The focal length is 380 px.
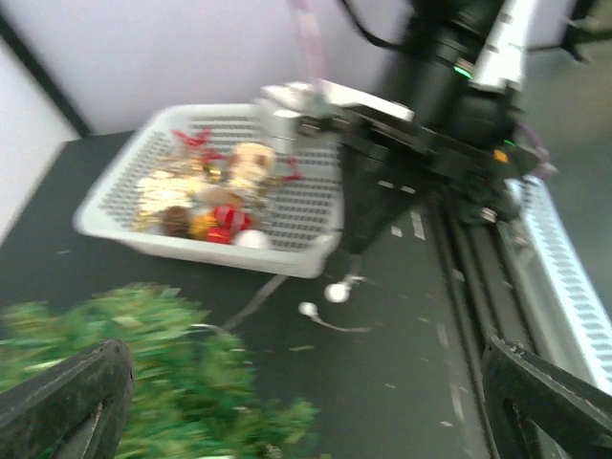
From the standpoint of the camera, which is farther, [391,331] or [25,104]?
[25,104]

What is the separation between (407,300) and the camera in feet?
1.481

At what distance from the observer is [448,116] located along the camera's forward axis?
0.225 metres

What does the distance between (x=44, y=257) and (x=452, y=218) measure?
63.4 centimetres

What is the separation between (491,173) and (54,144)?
84.5 centimetres

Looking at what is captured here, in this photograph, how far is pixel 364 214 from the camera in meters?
0.257

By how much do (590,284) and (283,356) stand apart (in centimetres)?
36.0

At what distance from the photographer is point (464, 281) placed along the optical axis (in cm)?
45.8

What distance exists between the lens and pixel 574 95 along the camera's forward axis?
2.039ft

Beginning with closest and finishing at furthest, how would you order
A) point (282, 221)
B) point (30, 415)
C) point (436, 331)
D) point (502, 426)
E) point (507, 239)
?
point (30, 415), point (502, 426), point (436, 331), point (507, 239), point (282, 221)

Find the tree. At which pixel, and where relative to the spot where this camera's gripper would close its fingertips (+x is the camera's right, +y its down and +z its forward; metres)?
[143,373], offset (-0.082, 0.037, 0.090)

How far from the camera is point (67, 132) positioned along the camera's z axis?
0.829 meters

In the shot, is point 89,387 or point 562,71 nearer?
point 89,387

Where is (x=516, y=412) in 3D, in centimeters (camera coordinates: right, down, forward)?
(4.6, 4.0, 8.1)

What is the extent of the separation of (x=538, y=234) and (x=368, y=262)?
21.7cm

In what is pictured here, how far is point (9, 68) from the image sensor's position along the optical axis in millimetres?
699

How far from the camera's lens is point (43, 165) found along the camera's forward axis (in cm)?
75.6

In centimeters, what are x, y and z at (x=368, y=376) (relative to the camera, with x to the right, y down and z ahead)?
(6.6, 15.6, 40.5)
